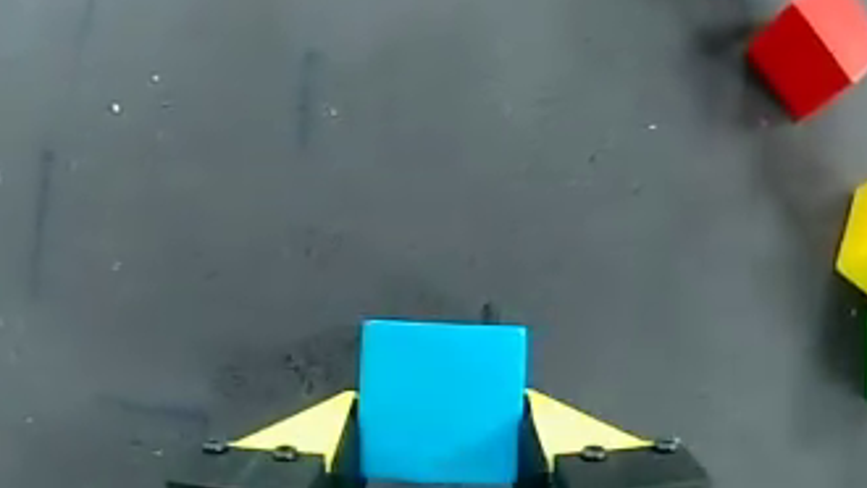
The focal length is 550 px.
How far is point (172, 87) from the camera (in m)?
0.148
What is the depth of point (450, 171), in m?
0.143
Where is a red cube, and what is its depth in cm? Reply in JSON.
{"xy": [818, 48], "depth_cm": 12.8}
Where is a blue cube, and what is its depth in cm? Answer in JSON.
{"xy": [445, 386], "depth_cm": 9.7}
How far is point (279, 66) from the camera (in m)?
0.150
